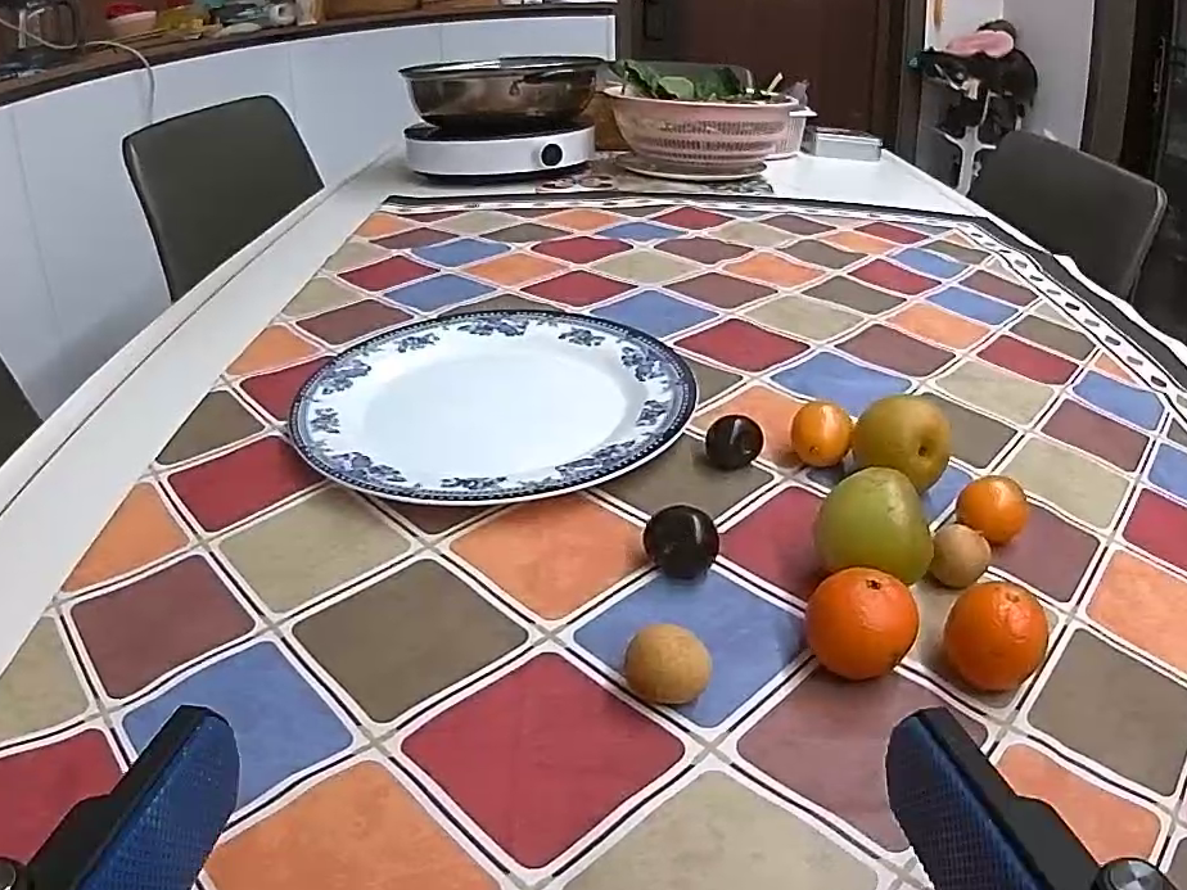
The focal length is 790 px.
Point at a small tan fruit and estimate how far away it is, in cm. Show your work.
Position in the image: (668, 663)
Edge pixels: (623, 665), (711, 665)
Size in pixels = 711 - 623 = 88 px
Actual size ≈ 2.9 cm
Depth = focal length * actual size / size in pixels = 790 * 2.9 / 88 = 26.0 cm
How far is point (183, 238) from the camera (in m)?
0.877
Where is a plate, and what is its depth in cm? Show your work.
Position in the image: (460, 409)
Edge pixels: (289, 413), (696, 401)
Size in pixels = sqrt((696 - 289)^2 + (413 - 401)^2) = 407 px
Actual size ≈ 21.7 cm
Depth = focal length * actual size / size in pixels = 790 * 21.7 / 407 = 42.1 cm
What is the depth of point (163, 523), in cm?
35.1
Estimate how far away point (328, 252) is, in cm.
70.3
